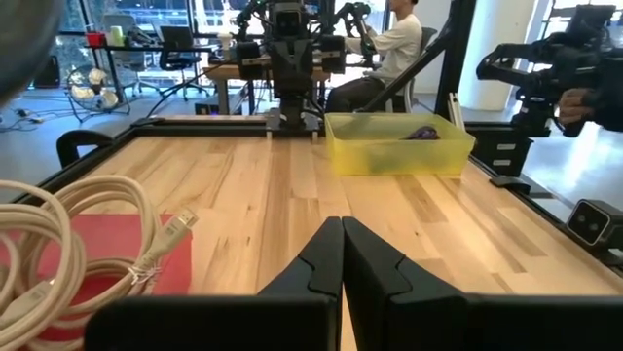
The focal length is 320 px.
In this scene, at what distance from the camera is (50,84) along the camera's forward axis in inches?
172.19

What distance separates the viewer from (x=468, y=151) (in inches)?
21.83

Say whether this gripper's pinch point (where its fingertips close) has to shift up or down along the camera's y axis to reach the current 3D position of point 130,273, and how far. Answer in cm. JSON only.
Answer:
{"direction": "down", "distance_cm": 5.4}

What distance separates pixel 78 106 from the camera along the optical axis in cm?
393.3

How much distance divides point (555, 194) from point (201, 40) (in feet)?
14.603

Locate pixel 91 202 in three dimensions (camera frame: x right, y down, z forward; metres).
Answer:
(-0.218, 0.023, 0.307)

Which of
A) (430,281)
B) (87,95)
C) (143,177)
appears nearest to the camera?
(430,281)

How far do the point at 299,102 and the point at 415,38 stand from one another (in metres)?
1.705

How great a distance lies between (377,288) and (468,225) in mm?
417

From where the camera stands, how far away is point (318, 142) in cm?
71.5

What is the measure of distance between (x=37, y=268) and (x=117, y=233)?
6.6 cm

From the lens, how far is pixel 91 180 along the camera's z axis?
0.305 meters

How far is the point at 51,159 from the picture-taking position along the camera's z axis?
2692mm

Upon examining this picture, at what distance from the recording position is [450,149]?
1.815 ft

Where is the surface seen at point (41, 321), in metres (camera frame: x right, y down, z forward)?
(-0.187, 0.098, 0.214)

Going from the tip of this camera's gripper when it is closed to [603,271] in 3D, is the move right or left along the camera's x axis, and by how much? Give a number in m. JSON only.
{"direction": "right", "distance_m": 0.316}

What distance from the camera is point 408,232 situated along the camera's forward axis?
0.412 metres

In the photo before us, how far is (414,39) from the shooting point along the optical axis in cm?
208.1

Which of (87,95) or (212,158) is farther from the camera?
(87,95)

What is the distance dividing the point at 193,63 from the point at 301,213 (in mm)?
4639

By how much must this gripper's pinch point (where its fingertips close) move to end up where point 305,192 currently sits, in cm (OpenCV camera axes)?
(-2.3, 0.3, 39.8)

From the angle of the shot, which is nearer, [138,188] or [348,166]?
[138,188]

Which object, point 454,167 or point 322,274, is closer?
point 322,274

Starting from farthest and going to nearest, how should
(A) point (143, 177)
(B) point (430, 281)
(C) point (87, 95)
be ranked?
(C) point (87, 95) > (A) point (143, 177) > (B) point (430, 281)

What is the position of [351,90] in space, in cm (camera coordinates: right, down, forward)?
(29.4, -67.9, 241.3)

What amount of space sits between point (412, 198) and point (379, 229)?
10.8 cm

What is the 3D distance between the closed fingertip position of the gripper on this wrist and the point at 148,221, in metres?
0.226
